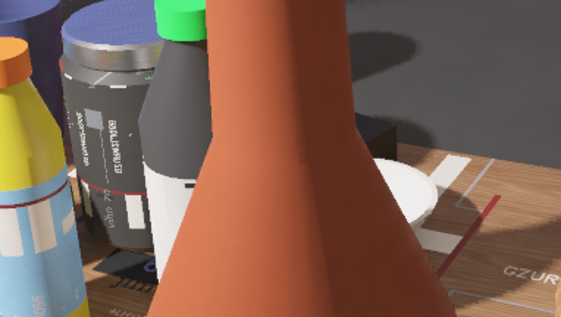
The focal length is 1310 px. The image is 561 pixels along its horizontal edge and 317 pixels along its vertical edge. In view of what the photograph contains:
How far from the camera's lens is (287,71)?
0.269m

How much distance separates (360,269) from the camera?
0.283m

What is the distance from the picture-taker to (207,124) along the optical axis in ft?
1.805

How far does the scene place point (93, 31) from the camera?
0.681 metres

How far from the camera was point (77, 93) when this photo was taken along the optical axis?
0.681 metres

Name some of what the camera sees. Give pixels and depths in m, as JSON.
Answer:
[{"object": "bottle", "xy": [21, 201], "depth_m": 0.602}]

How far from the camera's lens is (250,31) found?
0.266 m

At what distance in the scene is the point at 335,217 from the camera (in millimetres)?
280
